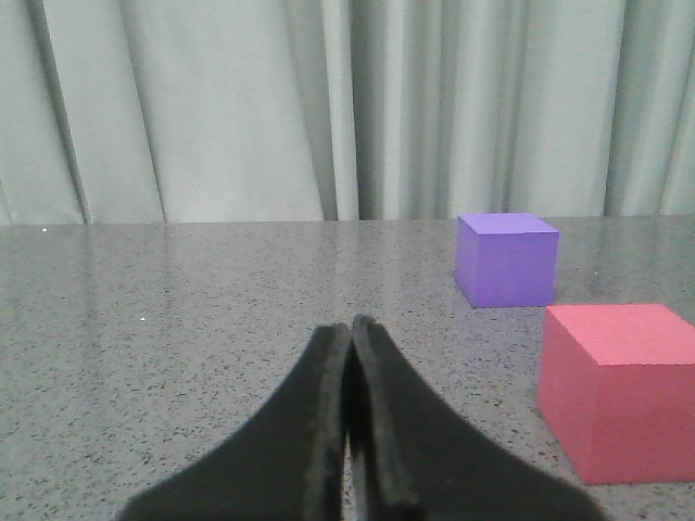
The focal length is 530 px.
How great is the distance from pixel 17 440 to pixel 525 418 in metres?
0.257

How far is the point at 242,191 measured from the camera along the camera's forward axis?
66.0cm

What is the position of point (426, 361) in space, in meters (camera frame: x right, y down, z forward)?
(0.049, 0.079, 0.335)

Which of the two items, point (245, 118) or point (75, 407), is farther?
point (245, 118)

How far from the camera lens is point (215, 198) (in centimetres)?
66.4

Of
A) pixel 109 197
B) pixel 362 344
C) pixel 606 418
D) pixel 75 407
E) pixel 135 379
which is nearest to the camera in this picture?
pixel 362 344

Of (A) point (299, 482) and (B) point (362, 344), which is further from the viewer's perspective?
(B) point (362, 344)

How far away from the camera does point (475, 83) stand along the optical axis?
62.9 cm

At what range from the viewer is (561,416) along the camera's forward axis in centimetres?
25.7

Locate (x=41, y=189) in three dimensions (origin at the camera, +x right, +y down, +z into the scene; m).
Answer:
(-0.372, -0.057, 0.652)

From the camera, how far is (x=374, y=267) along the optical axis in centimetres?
50.3

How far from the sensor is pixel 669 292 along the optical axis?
1.433 ft

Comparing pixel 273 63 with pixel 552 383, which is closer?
pixel 552 383

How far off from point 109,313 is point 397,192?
373mm

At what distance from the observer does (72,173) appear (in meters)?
0.657

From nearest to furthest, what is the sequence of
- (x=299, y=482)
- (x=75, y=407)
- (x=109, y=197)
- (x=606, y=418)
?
(x=299, y=482)
(x=606, y=418)
(x=75, y=407)
(x=109, y=197)

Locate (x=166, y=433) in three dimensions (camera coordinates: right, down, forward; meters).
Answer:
(-0.092, 0.100, 0.271)

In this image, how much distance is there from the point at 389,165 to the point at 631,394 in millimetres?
472

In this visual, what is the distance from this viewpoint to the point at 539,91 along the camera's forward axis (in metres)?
0.648

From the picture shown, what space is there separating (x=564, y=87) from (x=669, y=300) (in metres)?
0.311

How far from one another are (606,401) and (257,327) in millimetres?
238

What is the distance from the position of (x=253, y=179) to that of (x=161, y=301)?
255 millimetres

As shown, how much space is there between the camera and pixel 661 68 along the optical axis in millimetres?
623
